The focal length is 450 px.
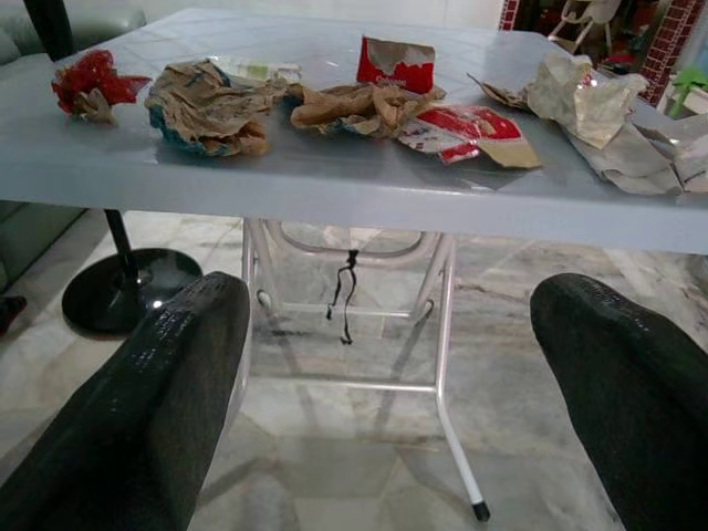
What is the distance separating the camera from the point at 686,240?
0.358 metres

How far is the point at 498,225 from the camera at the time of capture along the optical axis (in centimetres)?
35.1

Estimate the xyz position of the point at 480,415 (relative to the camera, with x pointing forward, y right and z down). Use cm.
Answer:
(100.4, 28.2, 34.2)

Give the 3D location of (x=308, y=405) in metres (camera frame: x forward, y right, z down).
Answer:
(1.001, -0.106, 0.318)

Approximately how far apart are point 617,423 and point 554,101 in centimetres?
46.3

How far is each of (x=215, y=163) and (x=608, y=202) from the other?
30.5 cm

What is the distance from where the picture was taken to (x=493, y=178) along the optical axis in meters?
0.357

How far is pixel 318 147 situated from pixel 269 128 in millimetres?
59

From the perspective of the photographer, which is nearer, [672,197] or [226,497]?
[672,197]

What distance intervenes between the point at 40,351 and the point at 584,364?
127.9 cm

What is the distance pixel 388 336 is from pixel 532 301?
3.581ft

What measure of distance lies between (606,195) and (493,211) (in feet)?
0.306

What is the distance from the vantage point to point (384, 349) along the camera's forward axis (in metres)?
1.149

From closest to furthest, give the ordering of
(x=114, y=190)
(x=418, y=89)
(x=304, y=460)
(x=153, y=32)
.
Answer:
(x=114, y=190) → (x=418, y=89) → (x=153, y=32) → (x=304, y=460)

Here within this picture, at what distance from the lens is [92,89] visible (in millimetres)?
373

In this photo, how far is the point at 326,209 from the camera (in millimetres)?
347

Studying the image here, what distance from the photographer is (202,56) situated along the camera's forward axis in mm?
627

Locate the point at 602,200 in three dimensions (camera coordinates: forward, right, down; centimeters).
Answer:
(34.5, 19.1, -4.9)

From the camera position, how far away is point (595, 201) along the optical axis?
1.130 feet

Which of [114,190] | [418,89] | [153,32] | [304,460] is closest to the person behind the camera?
[114,190]

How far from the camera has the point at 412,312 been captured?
1103 mm

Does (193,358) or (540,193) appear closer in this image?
(193,358)

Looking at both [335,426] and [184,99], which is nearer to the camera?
[184,99]
